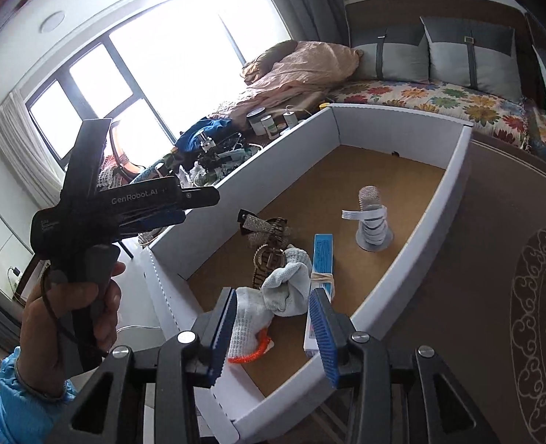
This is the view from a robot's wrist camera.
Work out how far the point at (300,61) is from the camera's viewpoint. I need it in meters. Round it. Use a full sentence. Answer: Looking through the camera, the point at (300,61) is about 1.07m away.
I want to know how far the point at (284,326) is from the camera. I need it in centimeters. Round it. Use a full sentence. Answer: The camera is separated from the point at (284,326) by 25cm.
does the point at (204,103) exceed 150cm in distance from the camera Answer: Yes.
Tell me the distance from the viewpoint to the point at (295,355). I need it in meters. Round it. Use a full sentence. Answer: Looking through the camera, the point at (295,355) is about 0.22m away.
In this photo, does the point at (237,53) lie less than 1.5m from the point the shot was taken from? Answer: No.
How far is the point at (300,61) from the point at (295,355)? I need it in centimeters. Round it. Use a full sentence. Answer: The 3D distance between the point at (300,61) and the point at (295,355) comes to 138cm.
